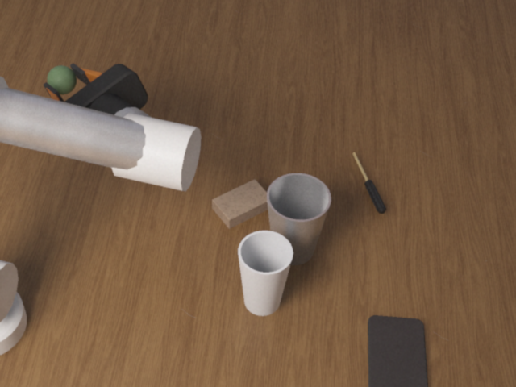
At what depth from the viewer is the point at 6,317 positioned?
3.362 ft

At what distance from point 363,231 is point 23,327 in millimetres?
490

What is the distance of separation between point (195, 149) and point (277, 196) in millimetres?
189

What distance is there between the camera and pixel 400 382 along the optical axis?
101.3 cm

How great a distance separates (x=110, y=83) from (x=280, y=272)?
12.61 inches

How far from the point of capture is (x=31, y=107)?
867mm

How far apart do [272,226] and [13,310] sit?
35.3cm

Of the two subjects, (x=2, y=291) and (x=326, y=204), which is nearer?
(x=2, y=291)

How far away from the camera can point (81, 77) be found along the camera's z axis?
1.109 metres

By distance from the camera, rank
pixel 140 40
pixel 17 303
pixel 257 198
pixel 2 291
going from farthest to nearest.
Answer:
pixel 140 40
pixel 257 198
pixel 17 303
pixel 2 291

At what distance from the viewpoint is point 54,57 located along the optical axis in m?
1.415

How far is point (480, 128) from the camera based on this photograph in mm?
1334

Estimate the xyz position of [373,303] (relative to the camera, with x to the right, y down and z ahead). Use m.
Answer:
(0.157, 0.150, 1.100)

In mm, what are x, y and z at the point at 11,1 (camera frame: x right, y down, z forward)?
(-462, -361, 1518)

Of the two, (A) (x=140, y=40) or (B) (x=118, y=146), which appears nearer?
(B) (x=118, y=146)

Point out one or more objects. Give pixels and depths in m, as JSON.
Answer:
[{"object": "box", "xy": [241, 203], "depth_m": 1.181}, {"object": "cup", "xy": [299, 205], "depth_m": 1.136}]

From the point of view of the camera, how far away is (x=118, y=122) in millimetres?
914

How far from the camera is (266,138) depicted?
1302 millimetres
